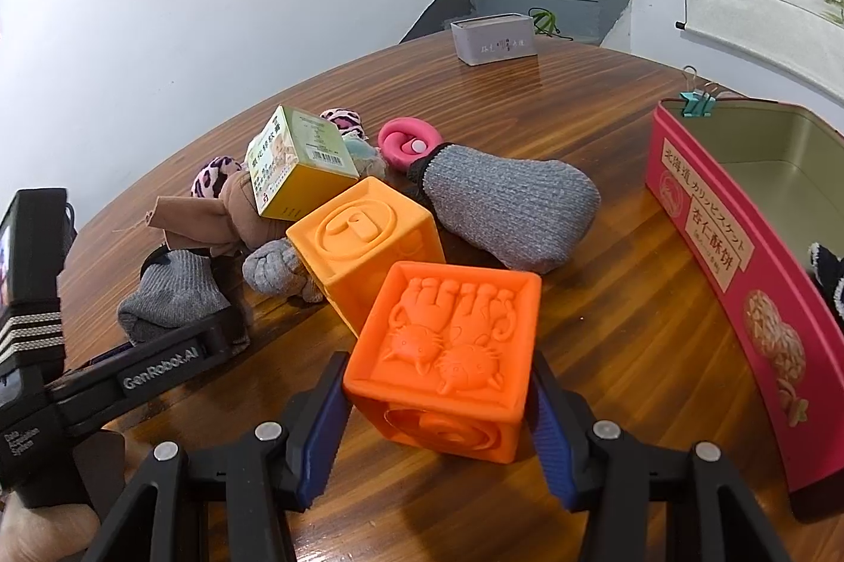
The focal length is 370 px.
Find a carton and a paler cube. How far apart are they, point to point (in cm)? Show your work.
Carton: at (300, 168), depth ≈ 17.1 cm
Paler cube: at (365, 246), depth ≈ 14.7 cm
Gap across the image ≈ 5.6 cm
Depth gap = 17.1 − 14.7 = 2.4 cm
Distance = √(gap across the image² + depth gap²) = √(5.6² + 2.4²) = 6.1 cm
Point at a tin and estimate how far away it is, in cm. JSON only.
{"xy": [736, 276], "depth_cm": 12.6}
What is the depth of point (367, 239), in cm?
15.0
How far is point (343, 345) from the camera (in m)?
0.180
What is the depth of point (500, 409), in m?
0.089
